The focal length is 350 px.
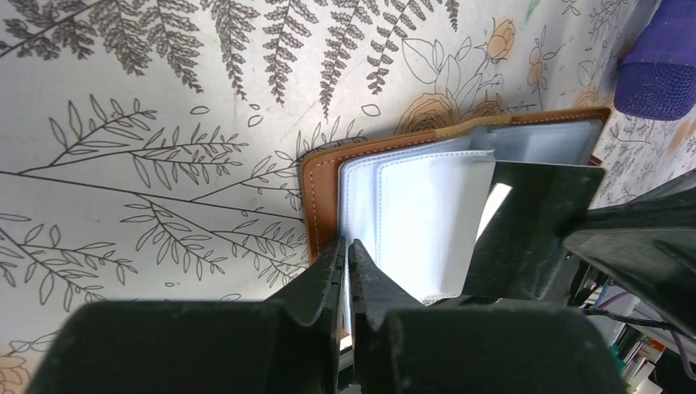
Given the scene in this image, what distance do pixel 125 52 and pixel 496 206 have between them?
0.466 ft

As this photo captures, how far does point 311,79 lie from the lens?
0.117 metres

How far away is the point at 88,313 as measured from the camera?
0.033 m

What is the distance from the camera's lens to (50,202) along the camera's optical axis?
3.53 inches

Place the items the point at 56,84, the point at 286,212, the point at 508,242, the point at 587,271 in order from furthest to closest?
the point at 587,271, the point at 508,242, the point at 286,212, the point at 56,84

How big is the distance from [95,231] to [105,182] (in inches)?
0.59

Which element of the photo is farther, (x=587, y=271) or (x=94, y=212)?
(x=587, y=271)

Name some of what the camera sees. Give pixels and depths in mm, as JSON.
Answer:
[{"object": "dark card", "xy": [533, 230], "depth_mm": 156}]

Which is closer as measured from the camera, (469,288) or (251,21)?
(251,21)

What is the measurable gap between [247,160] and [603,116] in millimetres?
165

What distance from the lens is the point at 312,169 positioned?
0.127m

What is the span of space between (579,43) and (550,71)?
2.8 cm

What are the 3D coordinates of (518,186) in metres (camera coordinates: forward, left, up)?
(0.146, -0.070, 0.006)

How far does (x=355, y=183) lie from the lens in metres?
0.134

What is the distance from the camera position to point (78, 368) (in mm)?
30

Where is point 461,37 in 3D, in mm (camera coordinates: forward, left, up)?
(147, -47, 68)

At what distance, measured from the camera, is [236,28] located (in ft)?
0.321

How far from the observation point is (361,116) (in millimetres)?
134
